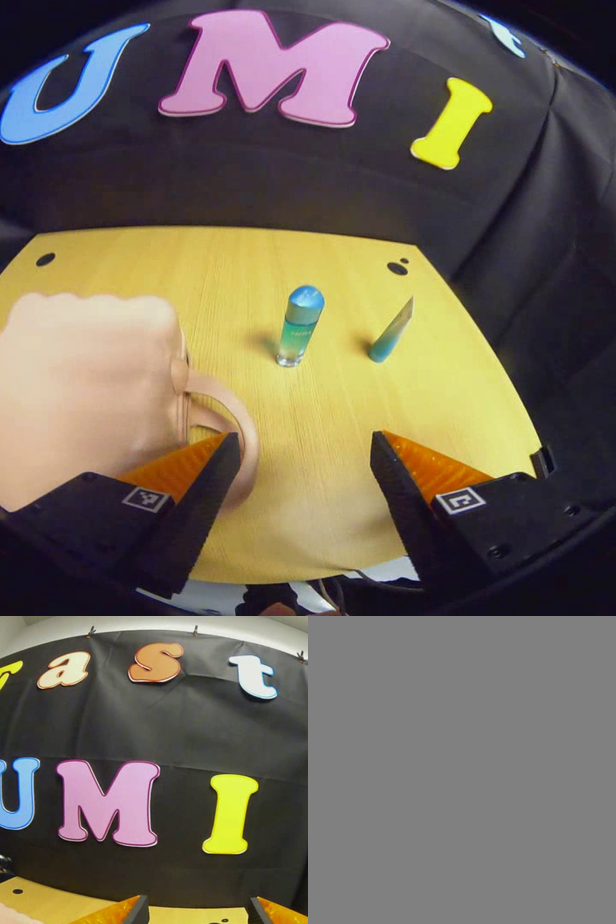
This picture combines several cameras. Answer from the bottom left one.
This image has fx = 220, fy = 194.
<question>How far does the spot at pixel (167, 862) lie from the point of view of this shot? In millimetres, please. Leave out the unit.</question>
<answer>650</answer>
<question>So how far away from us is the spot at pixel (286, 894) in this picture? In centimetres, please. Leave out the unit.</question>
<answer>59.4</answer>
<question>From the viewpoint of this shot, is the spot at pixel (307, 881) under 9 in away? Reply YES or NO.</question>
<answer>NO.</answer>
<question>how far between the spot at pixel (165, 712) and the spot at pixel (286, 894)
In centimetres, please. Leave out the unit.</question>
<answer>94.0</answer>
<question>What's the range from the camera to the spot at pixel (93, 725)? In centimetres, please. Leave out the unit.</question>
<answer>70.5</answer>
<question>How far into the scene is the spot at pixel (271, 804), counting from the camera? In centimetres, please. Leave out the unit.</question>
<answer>63.4</answer>
